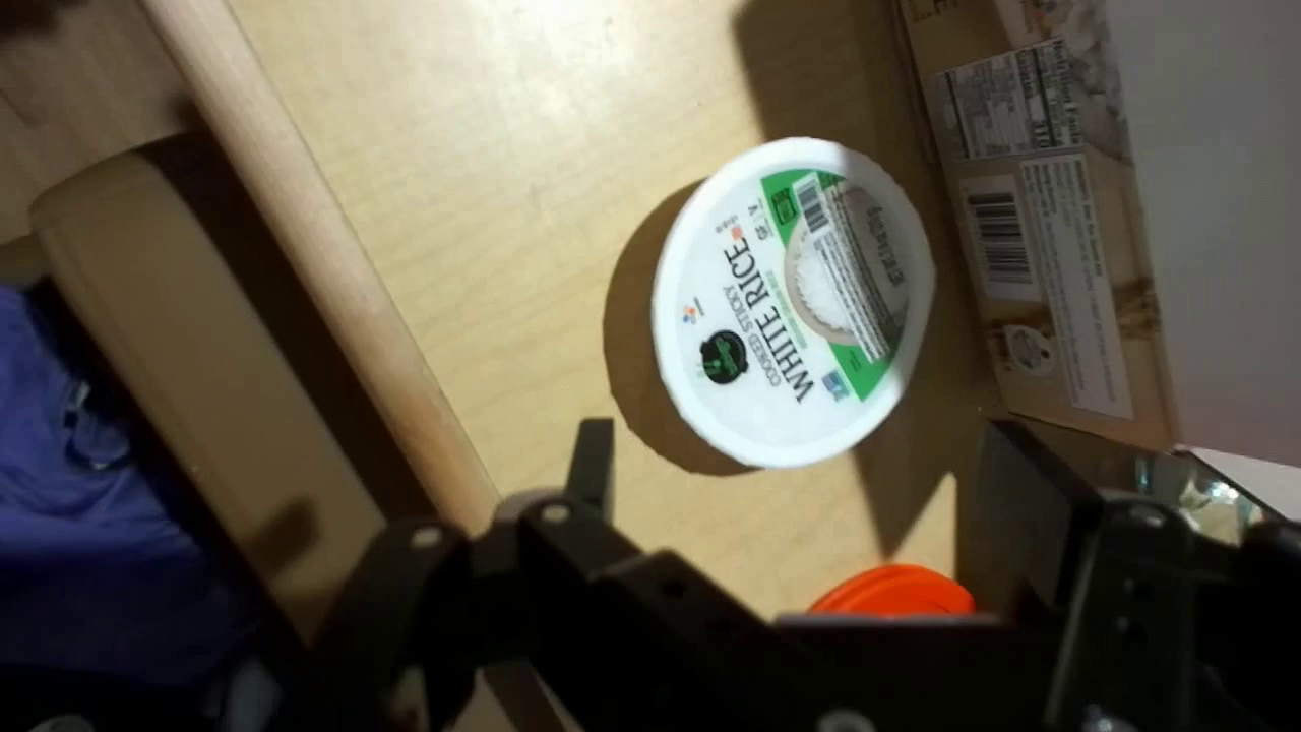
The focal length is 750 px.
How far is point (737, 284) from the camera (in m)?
0.311
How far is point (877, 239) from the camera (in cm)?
32.8
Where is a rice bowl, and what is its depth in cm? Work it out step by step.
Pixel: (773, 306)
Opposite edges: (749, 464), (830, 141)
Span in the image = sqrt((830 - 749)^2 + (464 - 141)^2) = 333 px
True span ≈ 13.9 cm
Distance from the camera = focal length * true span / span in the image = 750 * 13.9 / 333 = 31.3 cm
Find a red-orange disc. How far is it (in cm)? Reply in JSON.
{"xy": [894, 591], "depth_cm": 38.9}
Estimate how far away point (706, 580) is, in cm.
9.5
